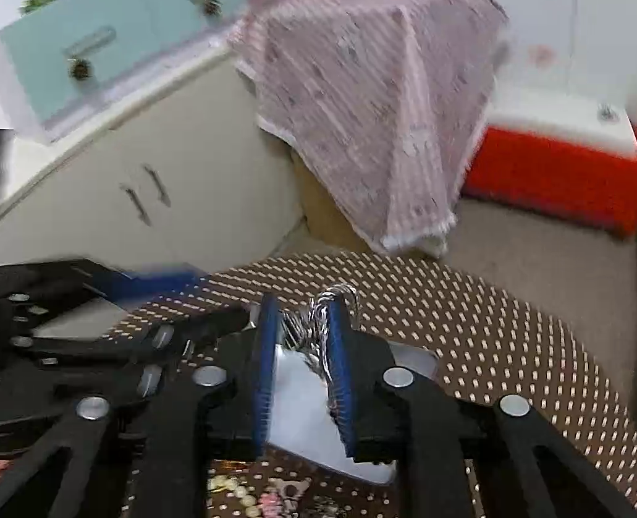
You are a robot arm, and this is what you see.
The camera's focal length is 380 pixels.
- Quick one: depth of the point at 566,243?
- Somewhere near 46.3 in.
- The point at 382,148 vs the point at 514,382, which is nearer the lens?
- The closer one is the point at 514,382.
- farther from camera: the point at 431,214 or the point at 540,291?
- The point at 540,291, it's more distant.
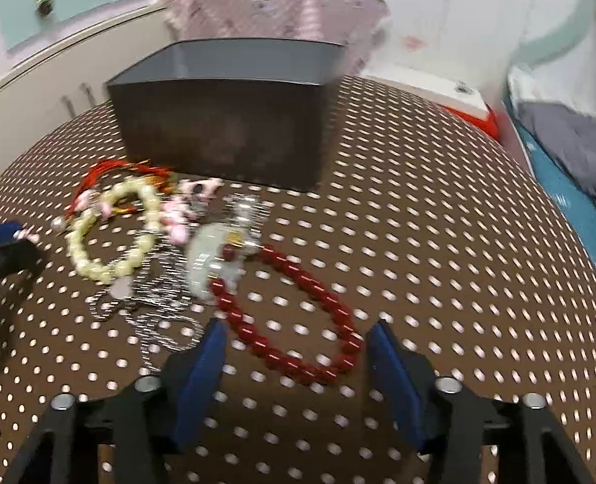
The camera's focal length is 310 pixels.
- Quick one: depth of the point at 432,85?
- Somewhere near 45.5 in.
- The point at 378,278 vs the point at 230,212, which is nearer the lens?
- The closer one is the point at 378,278.
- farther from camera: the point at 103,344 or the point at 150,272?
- The point at 150,272, it's more distant.
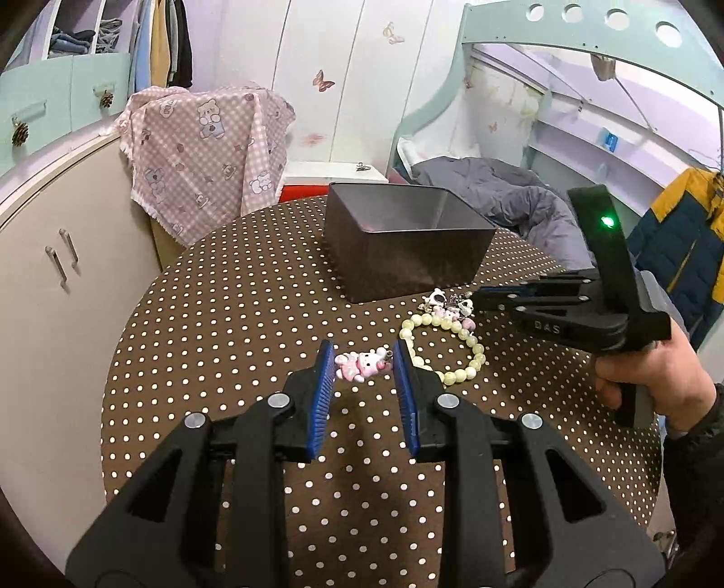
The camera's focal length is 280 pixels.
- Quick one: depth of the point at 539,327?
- Somewhere near 6.3 in.
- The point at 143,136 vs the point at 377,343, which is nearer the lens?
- The closer one is the point at 377,343.
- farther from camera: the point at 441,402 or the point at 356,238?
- The point at 356,238, it's more distant.
